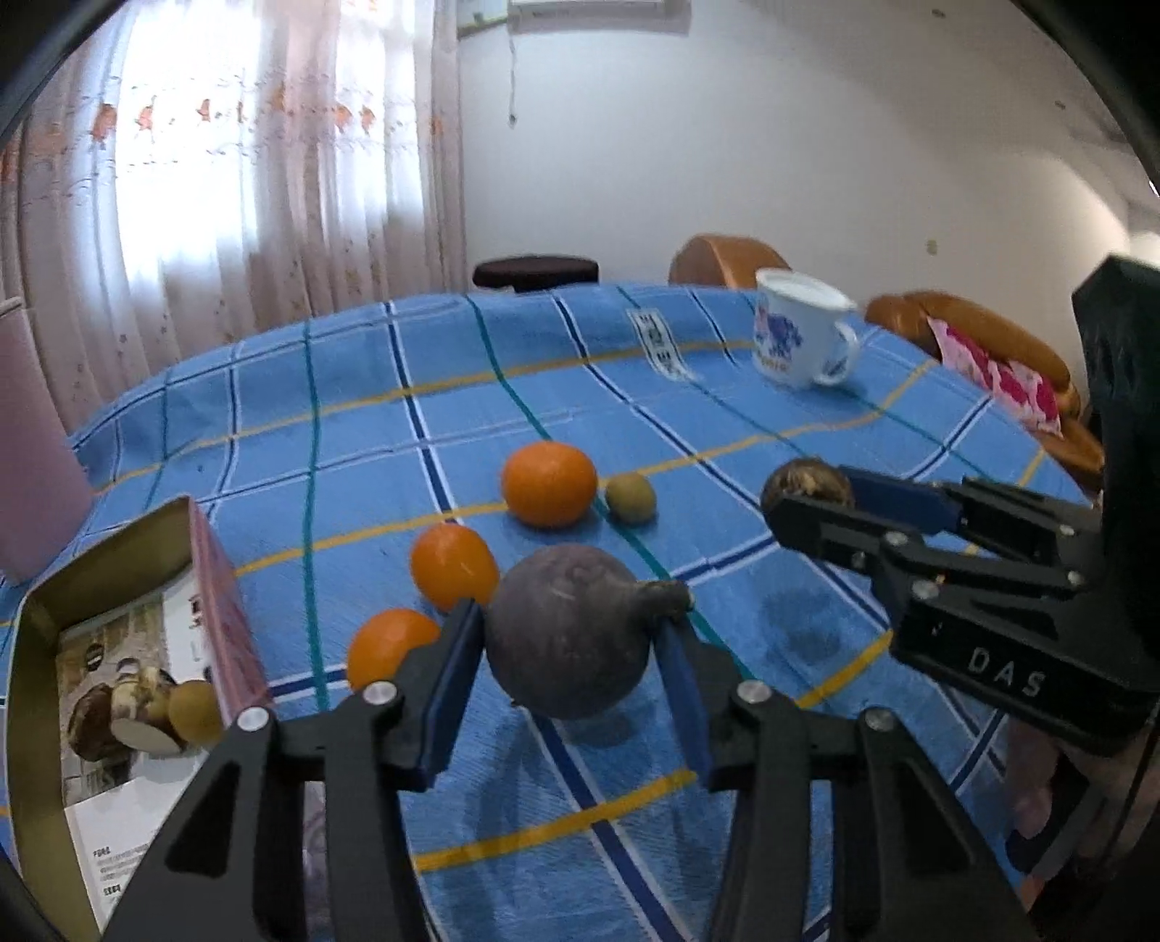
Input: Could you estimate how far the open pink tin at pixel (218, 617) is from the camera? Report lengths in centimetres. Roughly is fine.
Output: 12
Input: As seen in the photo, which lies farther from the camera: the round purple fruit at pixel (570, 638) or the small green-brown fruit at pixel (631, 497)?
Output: small green-brown fruit
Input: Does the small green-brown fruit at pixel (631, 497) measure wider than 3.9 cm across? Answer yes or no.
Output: No.
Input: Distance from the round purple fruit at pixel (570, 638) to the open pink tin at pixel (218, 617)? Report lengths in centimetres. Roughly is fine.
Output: 13
